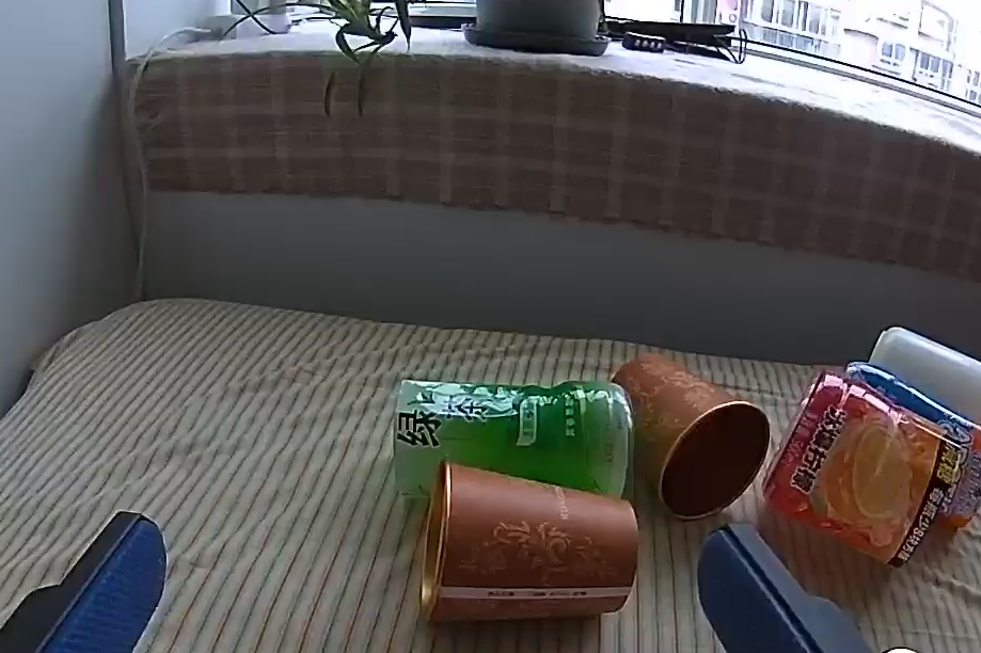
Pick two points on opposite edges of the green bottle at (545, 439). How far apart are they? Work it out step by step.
Actual size ≈ 11.6 cm
Edge pixels: (392, 439), (629, 439)
Apparent size = 629 − 392 = 237 px
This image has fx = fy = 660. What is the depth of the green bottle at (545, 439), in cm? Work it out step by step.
Depth = focal length × actual size / apparent size = 660 × 11.6 / 237 = 32.3 cm
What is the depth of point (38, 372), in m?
0.464
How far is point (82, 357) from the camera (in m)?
0.456
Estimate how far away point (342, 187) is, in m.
0.576
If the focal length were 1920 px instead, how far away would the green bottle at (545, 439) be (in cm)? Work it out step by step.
Depth = focal length × actual size / apparent size = 1920 × 11.6 / 237 = 94.0 cm
